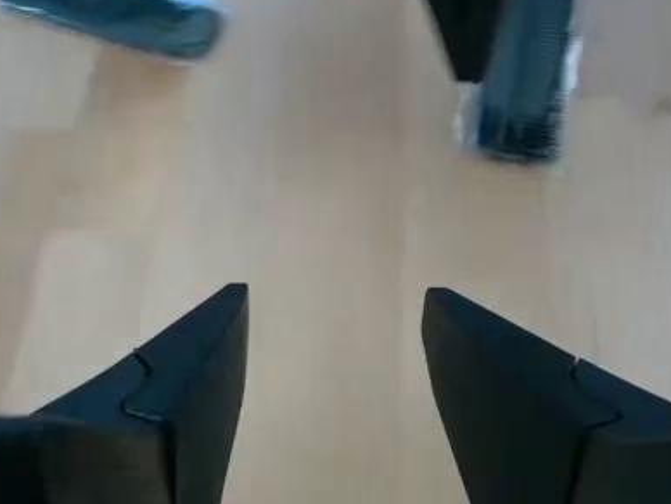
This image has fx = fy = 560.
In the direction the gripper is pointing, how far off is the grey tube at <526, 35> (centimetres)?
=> 13.2 centimetres.
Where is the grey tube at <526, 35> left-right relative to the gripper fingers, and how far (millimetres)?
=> Looks like 84 millimetres to the right.
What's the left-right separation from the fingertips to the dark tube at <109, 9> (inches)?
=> Around 3.7 inches to the left.
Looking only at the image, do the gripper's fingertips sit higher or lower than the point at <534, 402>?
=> The gripper's fingertips are higher in the image.
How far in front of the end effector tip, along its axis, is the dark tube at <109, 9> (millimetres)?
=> 185 millimetres or so.
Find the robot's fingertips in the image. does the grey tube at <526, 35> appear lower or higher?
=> In the image, the grey tube at <526, 35> appears higher than the robot's fingertips.
